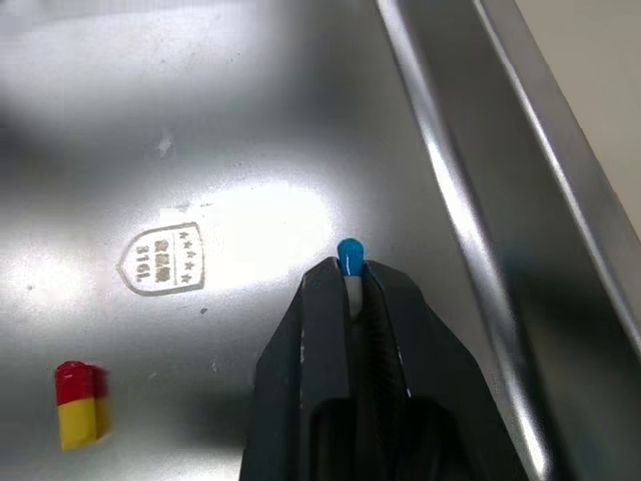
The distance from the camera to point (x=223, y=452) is 9.1 centimeters.
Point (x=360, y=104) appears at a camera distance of 12.5 centimeters.
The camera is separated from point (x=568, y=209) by 8.9 centimeters.
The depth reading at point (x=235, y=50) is 13.2 centimeters.
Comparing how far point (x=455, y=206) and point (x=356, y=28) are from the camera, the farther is point (x=356, y=28).
